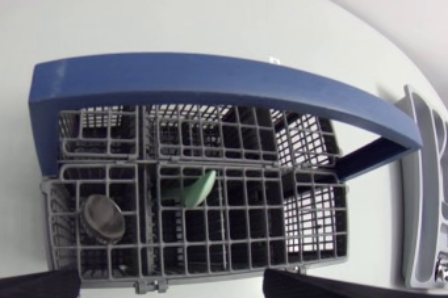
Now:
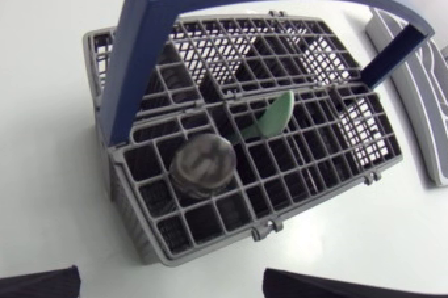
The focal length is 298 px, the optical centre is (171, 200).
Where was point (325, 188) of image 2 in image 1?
[232, 268]
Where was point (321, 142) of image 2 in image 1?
[247, 223]
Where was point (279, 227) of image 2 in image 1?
[162, 289]
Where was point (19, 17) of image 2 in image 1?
[51, 7]
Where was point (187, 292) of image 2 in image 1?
out of view
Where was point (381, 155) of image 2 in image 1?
[320, 251]
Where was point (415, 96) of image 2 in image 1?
[417, 190]
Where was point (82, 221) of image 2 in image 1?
[37, 214]
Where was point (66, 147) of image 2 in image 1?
hidden
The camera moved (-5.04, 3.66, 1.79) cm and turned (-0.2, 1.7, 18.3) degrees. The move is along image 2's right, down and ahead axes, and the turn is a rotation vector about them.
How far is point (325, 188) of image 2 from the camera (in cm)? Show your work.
Match in image 1: (232, 268)
Lens distortion: too large to triangulate
Depth ≈ 16.5 cm
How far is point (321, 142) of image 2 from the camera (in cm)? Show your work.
Match in image 1: (247, 223)
Lens distortion: too large to triangulate
Depth ≈ 17.2 cm
